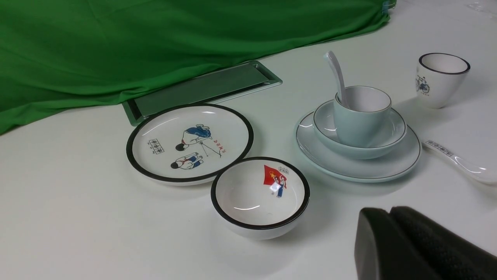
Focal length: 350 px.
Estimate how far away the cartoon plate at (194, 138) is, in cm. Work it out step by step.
True size ≈ 19.0 cm
Opposite edges: (126, 152), (253, 137)
Apparent size = sqrt((253 - 126)^2 + (152 - 137)^2) = 128 px
Distance from the camera = focal length * true size / apparent size = 350 * 19.0 / 128 = 52.0 cm
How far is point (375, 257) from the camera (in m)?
0.095
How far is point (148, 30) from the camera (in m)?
0.653
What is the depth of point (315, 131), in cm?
52.0
